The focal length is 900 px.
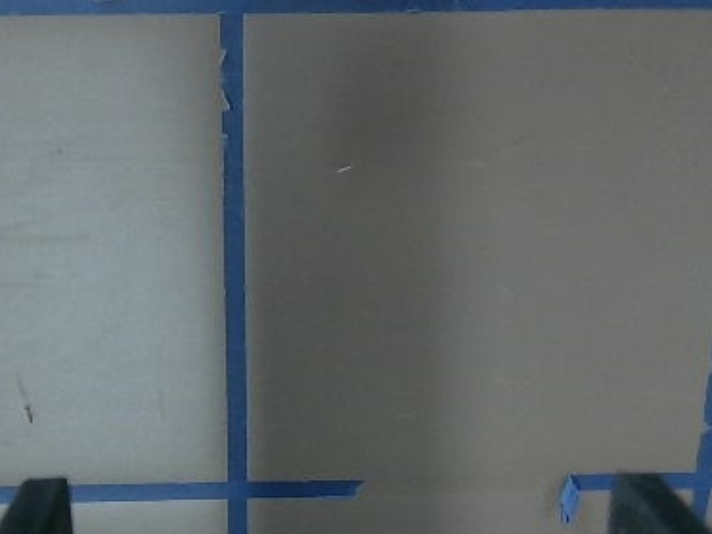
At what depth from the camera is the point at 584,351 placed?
17.65 inches

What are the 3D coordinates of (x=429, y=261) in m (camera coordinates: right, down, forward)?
(0.034, -0.003, 0.427)

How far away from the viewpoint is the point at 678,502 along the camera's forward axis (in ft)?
0.442

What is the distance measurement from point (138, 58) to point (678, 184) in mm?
253

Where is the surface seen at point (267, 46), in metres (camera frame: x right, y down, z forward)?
(-0.039, -0.096, 0.391)

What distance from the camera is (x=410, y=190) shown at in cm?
41.6

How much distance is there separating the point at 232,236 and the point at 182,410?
92 millimetres

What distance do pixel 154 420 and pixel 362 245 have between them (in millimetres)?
133

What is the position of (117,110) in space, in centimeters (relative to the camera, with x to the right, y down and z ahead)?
(-10.5, -7.0, 39.0)

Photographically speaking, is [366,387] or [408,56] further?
[366,387]

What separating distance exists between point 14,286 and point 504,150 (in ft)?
0.769

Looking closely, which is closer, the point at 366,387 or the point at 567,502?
the point at 366,387

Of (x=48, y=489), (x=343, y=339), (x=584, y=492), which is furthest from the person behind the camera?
(x=584, y=492)

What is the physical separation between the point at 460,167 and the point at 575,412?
139 mm

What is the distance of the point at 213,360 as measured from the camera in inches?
16.82

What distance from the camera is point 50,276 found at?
1.330 feet

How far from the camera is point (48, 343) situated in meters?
0.414

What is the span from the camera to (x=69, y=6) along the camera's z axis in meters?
0.376

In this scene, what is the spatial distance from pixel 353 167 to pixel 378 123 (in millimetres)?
23

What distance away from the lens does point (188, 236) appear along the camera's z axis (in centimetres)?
40.9

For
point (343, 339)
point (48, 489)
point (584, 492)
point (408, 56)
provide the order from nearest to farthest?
point (48, 489), point (408, 56), point (343, 339), point (584, 492)

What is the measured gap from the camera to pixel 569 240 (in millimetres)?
432

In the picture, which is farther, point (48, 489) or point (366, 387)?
point (366, 387)
